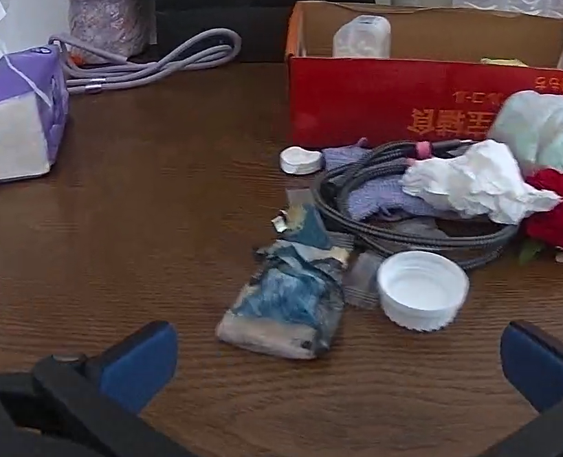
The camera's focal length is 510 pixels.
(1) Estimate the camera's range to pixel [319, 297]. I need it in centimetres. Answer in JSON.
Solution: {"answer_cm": 22}
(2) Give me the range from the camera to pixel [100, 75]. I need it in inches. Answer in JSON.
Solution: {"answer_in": 21}
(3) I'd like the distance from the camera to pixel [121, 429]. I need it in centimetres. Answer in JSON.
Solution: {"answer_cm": 7}
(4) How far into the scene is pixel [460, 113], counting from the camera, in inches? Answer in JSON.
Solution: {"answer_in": 14}
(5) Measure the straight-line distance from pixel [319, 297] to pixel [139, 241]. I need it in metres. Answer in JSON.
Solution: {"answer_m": 0.13}
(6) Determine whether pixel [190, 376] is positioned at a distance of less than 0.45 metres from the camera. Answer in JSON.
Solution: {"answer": true}
